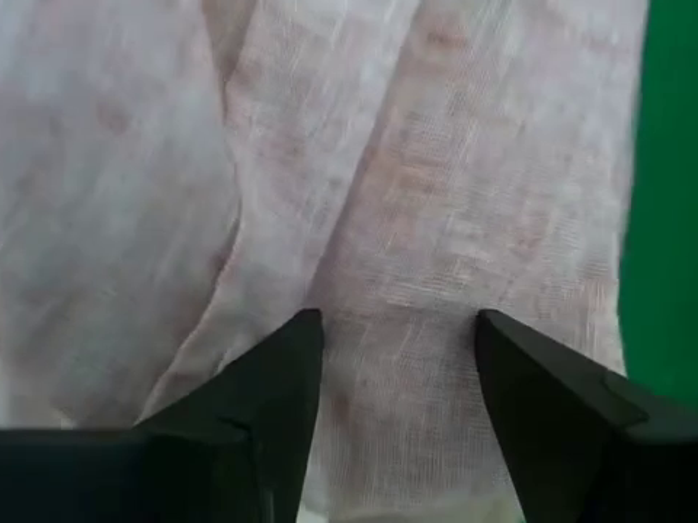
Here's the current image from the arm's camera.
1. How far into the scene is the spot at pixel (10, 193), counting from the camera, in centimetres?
Depth: 10.8 centimetres.
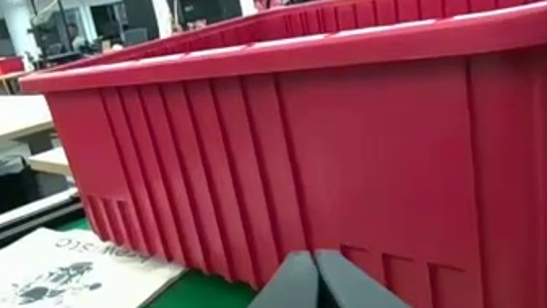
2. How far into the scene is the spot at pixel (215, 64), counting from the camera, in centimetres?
Depth: 36.4 centimetres.
